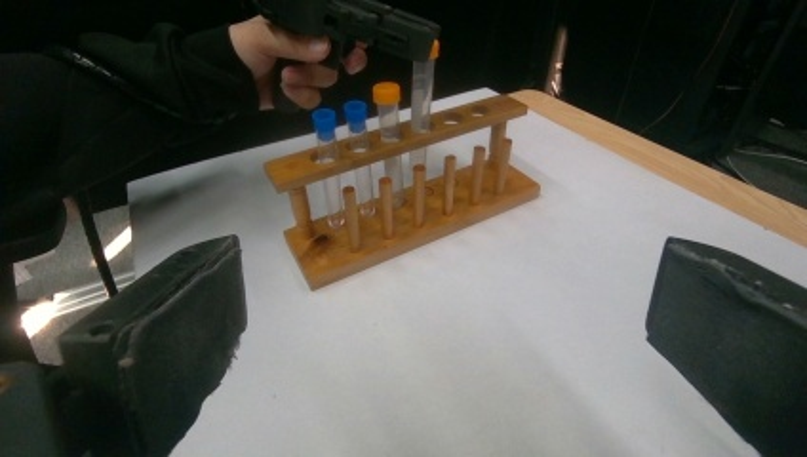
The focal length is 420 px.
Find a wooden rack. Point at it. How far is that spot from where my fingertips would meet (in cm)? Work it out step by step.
Where the fingertips would meet: pixel (435, 252), depth ≈ 11.2 cm
Wooden rack: pixel (452, 200), depth ≈ 36.5 cm
Ahead = object depth − fingertip depth = 36.5 − 11.2 = 25.3 cm
Right of the fingertips ≈ 3.4 cm
Down from the fingertips ≈ -3.0 cm
Total distance = √(ahead² + right² + down²) = √(25.3² + 3.4² + (-3.0)²) = 25.7 cm
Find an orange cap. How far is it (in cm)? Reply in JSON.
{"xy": [385, 90], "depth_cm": 31.5}
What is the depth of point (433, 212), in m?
0.376
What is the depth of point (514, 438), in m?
0.234
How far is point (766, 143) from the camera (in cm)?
164.2
